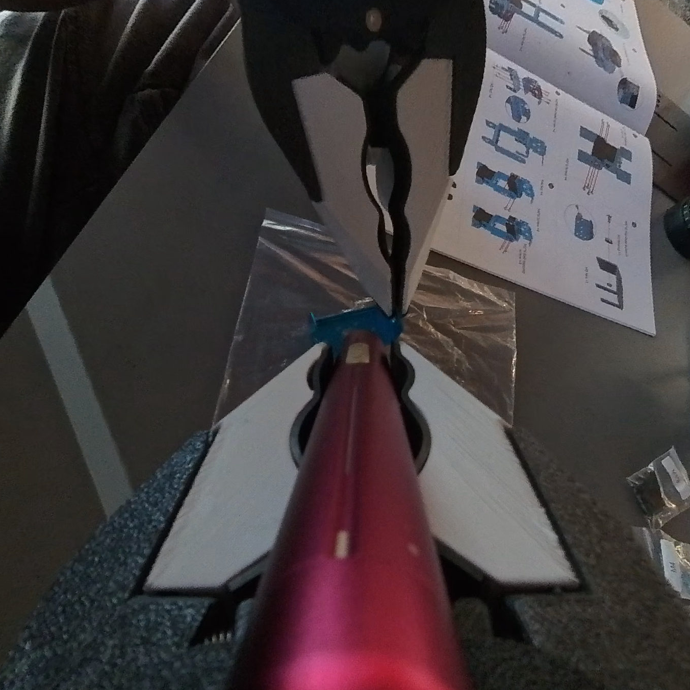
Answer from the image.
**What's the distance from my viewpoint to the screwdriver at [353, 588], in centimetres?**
4.3 cm

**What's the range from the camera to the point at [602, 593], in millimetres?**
56 mm

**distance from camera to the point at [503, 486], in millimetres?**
75 mm

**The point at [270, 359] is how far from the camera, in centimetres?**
22.2 cm

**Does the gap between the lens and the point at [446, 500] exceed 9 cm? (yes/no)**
No

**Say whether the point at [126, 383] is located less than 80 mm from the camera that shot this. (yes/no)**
No

